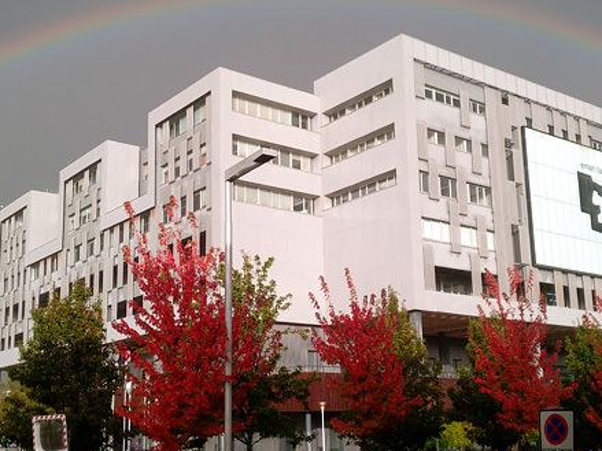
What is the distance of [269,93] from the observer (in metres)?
75.3

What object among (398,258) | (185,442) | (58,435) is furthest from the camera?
(398,258)

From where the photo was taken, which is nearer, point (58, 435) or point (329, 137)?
point (58, 435)

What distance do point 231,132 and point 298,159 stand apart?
8.12 m

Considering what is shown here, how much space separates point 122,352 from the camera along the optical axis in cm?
2083

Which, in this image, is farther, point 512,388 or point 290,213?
point 290,213

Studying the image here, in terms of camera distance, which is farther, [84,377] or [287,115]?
[287,115]

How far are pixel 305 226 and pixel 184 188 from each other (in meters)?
12.1

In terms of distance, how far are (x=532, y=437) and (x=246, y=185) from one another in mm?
33364

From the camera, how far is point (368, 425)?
2461 cm

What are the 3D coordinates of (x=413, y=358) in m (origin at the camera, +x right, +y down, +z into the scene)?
(4.66, 5.51, 32.86)

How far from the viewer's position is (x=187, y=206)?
244 feet

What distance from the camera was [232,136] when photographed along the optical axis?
2840 inches

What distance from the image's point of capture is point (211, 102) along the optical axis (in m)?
72.7

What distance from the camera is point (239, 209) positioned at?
6945cm

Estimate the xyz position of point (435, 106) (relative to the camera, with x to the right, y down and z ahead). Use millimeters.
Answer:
(12066, -10718, 71335)

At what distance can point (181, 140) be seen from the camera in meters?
77.3

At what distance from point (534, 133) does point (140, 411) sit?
65.9 m

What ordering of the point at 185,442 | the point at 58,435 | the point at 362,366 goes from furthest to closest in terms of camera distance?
the point at 362,366, the point at 185,442, the point at 58,435

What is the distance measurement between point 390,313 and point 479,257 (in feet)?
98.0

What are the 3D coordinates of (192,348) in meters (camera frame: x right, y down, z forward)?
(-2.58, 2.94, 18.88)

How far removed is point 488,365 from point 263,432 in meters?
9.29

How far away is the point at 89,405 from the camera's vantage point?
22.3m
